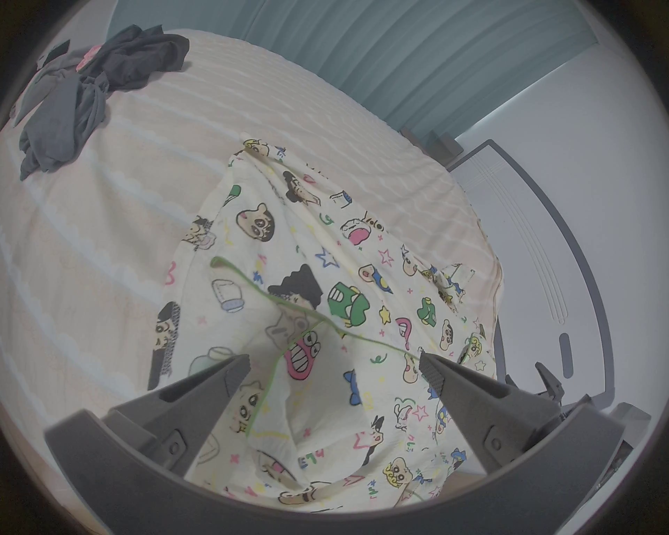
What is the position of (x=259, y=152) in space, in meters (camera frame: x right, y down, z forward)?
(-0.093, -0.144, 0.192)

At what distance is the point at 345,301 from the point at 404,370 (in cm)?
12.3

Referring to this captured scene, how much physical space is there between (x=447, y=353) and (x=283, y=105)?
62.0cm

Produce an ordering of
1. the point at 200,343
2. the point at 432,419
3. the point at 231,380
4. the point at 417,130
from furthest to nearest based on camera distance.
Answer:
1. the point at 417,130
2. the point at 432,419
3. the point at 200,343
4. the point at 231,380

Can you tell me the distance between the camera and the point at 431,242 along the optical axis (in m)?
0.395

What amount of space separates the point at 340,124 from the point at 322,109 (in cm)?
7.8

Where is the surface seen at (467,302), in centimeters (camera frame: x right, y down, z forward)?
(32.9, 8.7, 37.7)

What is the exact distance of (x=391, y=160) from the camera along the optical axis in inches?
20.55

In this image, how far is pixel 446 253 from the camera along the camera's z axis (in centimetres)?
39.8

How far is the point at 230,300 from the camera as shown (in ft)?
0.441

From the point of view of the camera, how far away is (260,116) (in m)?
0.257

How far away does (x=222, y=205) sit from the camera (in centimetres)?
16.3

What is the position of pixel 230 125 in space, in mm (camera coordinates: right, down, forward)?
(-159, -219, 210)

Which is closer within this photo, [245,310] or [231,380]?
[231,380]

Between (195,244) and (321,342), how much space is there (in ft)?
0.472

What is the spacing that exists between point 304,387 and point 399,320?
152mm

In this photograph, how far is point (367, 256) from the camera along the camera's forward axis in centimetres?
23.5

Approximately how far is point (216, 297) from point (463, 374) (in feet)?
0.545

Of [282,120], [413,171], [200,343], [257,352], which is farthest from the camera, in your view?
[413,171]

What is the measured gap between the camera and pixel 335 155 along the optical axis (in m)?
0.335

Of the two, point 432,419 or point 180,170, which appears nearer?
point 180,170

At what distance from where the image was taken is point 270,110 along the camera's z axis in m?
0.283

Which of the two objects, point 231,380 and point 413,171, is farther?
point 413,171
